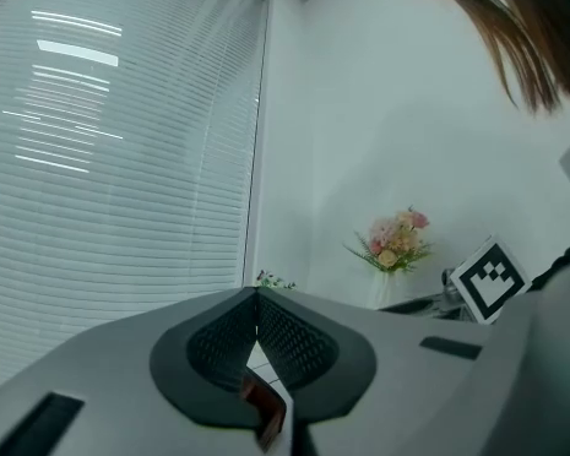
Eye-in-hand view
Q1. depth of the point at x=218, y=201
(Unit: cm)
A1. 49.0

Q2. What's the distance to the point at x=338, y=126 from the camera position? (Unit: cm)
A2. 66.2

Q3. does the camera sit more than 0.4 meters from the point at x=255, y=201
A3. yep

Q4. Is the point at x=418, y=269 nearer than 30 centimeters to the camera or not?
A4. nope

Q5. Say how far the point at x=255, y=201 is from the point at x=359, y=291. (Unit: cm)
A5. 44.3

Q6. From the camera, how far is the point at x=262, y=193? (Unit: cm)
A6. 56.2

